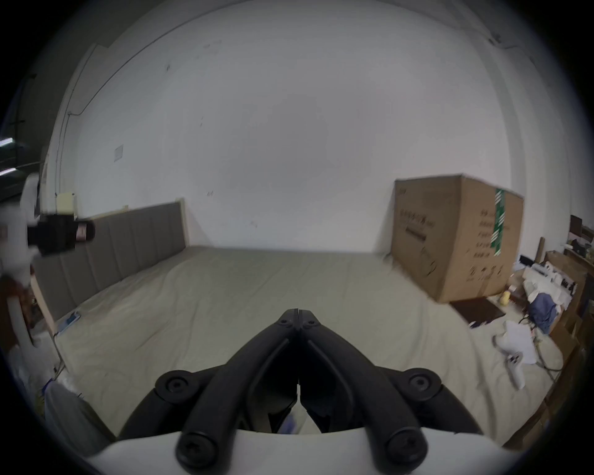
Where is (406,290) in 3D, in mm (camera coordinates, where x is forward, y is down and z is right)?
(632, 223, 462)

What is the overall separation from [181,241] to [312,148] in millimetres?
1137

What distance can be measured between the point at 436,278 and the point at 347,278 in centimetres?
39.3

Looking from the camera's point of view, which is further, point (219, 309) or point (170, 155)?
point (170, 155)

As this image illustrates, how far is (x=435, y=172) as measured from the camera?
91.2cm

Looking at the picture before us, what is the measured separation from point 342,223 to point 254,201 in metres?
0.587

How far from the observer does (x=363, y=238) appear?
110.1 cm

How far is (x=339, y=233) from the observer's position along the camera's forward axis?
110.9 cm

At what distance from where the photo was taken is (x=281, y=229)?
1145mm

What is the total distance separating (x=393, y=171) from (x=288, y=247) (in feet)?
2.796

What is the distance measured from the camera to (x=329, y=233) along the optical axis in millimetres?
1116

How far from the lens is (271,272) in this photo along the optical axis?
81.9 centimetres

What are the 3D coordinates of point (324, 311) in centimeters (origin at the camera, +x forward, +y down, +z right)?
(54.0, 24.0, 9.1)

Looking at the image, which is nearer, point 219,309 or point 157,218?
point 219,309

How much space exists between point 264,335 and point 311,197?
3.427ft

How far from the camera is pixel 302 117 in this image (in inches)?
37.24

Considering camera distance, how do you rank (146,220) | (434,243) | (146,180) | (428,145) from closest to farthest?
(434,243) → (146,220) → (428,145) → (146,180)

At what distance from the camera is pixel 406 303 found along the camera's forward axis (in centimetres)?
54.3

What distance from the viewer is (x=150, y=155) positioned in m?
1.087

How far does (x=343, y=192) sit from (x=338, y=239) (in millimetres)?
302

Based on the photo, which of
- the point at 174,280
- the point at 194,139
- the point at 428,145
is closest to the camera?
the point at 174,280

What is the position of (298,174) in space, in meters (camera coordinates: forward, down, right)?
(1.047, -0.390, 0.009)

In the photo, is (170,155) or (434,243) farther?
(170,155)
